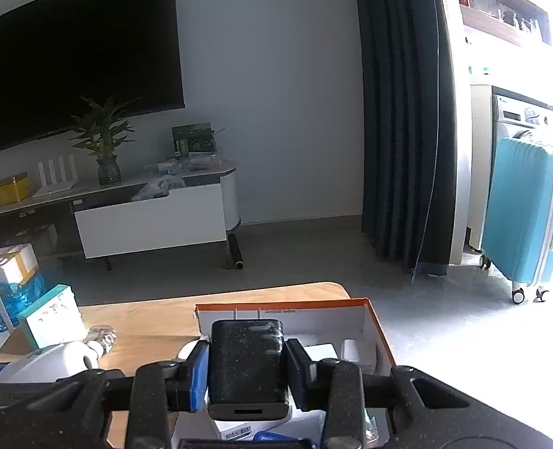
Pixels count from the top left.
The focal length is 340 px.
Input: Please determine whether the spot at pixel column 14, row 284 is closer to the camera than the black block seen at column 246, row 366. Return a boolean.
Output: false
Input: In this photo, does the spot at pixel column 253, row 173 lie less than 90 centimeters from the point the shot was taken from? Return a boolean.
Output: false
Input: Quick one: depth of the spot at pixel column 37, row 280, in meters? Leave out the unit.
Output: 1.194
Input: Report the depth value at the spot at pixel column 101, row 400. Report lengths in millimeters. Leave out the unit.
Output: 70
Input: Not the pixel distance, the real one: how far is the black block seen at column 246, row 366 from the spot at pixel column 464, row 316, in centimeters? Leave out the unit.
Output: 119.2
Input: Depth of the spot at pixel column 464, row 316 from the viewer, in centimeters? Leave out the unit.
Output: 104.5
